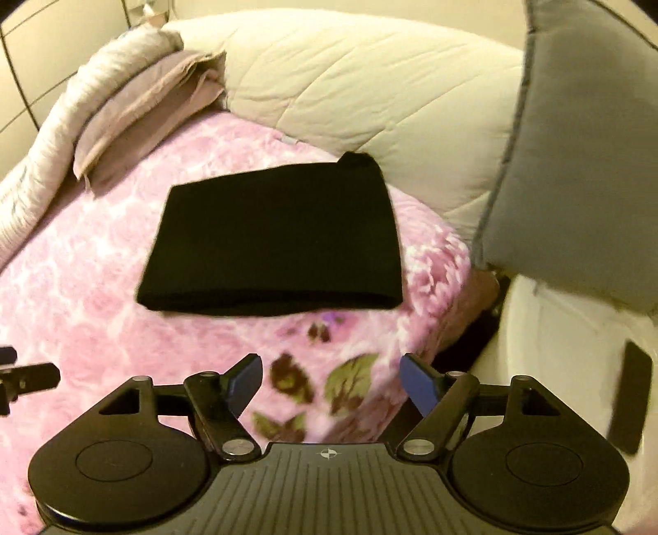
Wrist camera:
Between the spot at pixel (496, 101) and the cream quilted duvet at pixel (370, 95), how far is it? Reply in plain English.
The distance from the cream quilted duvet at pixel (370, 95) to the spot at pixel (496, 101) is 0.190 metres.
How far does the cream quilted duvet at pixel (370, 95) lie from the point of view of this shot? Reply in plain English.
Relative to the camera, the cream quilted duvet at pixel (370, 95) sits at a depth of 0.389 metres.
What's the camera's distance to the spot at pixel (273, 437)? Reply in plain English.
From where the picture was taken, the spot at pixel (273, 437) is about 0.286 metres away.
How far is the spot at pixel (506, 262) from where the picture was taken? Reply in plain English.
In camera coordinates, the spot at pixel (506, 262) has a depth of 0.343 metres.
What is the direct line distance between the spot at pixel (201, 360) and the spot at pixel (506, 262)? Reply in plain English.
The distance from the spot at pixel (201, 360) to the spot at pixel (506, 262) is 0.406 metres.
